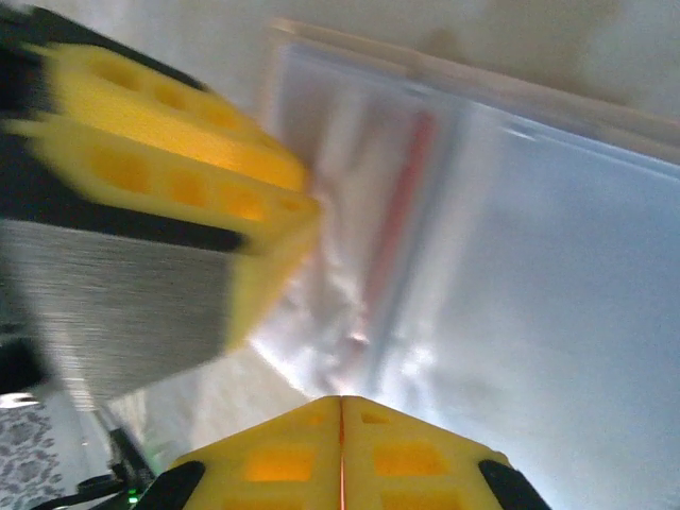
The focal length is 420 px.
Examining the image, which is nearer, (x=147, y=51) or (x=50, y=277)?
(x=50, y=277)

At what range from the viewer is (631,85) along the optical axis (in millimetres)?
69

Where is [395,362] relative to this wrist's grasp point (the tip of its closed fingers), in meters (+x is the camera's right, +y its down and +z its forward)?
(0.014, -0.007, 0.020)

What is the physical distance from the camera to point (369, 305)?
119mm

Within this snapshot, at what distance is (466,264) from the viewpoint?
0.096 meters

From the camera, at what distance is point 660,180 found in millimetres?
68

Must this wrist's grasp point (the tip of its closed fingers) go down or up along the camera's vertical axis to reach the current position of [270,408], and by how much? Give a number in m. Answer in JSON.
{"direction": "down", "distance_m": 0.029}

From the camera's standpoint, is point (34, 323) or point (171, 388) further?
point (171, 388)

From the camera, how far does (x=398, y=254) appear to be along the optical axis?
0.110 meters

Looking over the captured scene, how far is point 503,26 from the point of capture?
82 mm

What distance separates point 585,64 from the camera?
0.073m

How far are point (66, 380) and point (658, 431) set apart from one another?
112 mm

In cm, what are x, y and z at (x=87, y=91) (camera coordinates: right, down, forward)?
(-5.0, -3.3, 8.1)

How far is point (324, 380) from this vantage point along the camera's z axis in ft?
0.460

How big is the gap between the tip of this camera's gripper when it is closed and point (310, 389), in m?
0.058

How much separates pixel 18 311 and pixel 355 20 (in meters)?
0.099

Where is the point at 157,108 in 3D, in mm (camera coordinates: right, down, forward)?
(-40, -33, 91)

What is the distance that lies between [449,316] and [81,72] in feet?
0.308

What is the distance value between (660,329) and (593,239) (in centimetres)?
1.9

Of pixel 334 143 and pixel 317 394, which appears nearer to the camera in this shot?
pixel 334 143

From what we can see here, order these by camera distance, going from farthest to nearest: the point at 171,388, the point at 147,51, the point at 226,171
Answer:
the point at 171,388, the point at 147,51, the point at 226,171

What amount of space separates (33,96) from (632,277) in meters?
0.116

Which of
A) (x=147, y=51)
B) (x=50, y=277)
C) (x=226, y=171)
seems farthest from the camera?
(x=147, y=51)

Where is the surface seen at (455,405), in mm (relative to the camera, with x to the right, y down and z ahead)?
(28, 35, 100)

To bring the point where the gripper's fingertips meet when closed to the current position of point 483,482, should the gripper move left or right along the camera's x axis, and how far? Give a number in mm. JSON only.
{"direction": "right", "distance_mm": 20}

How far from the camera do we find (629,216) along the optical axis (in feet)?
0.235

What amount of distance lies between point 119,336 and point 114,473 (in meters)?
0.397
